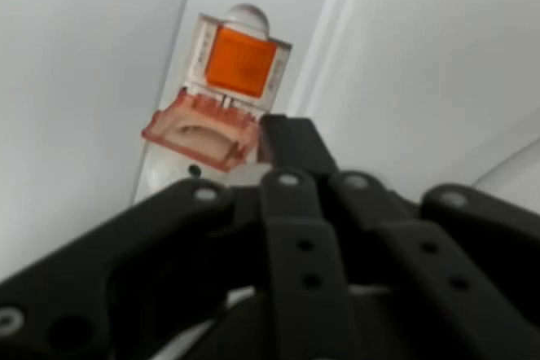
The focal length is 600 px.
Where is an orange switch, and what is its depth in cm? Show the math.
Position in the image: (241, 54)
Edges: (211, 54), (268, 72)
Span in the image = √((268 - 211)² + (72 - 54)²) = 60 px
True span ≈ 2.0 cm
Depth = focal length · true span / span in the image = 600 · 2.0 / 60 = 20.0 cm
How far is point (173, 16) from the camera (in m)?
0.25
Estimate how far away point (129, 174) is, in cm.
27.6
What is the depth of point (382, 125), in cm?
22.9
